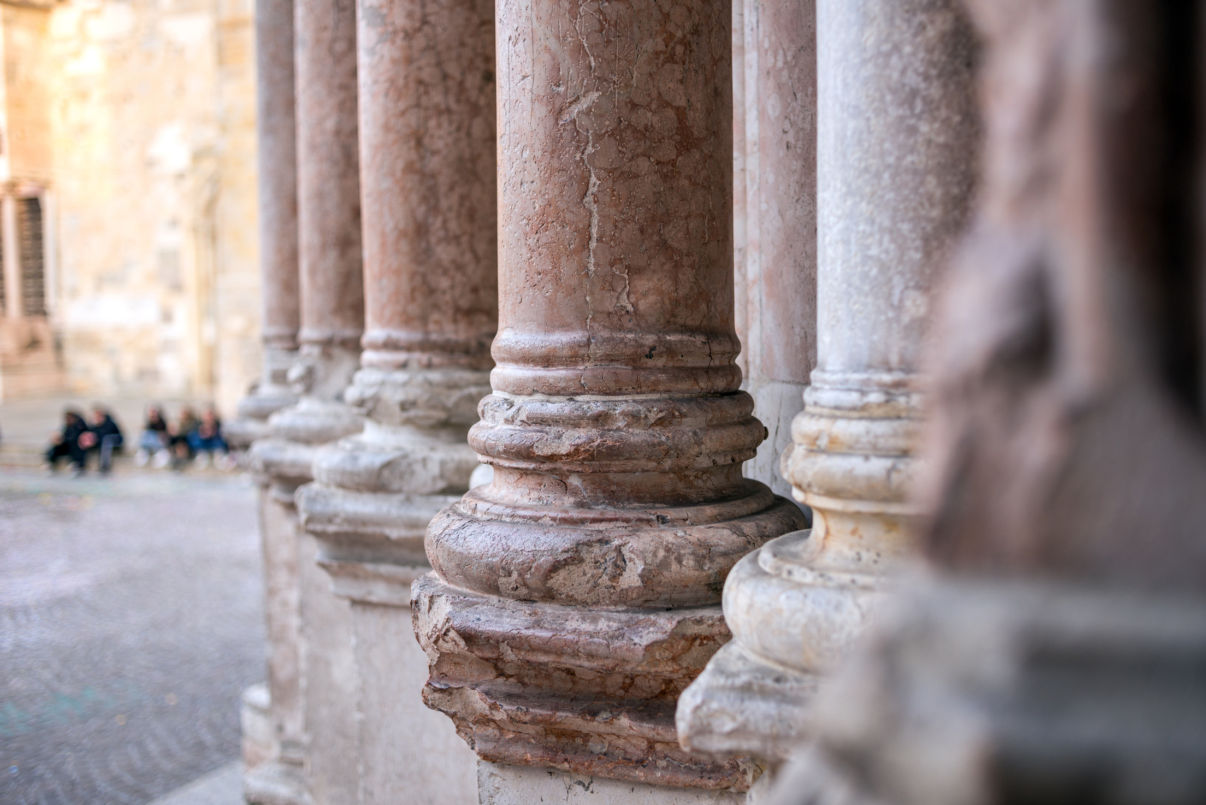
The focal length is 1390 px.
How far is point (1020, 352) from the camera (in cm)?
112.6
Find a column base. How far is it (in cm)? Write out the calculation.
Position in the image: (572, 684)
Opposite edges: (420, 640), (760, 765)
Span in the image = √((760 - 420)² + (765 - 640)²) = 362 px
True span ≈ 38.0 cm
Distance from the camera = focal length × true span / span in the image = 1390 × 38.0 / 362 = 145.9 cm
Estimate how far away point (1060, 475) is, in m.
1.122
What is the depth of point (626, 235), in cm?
144.8
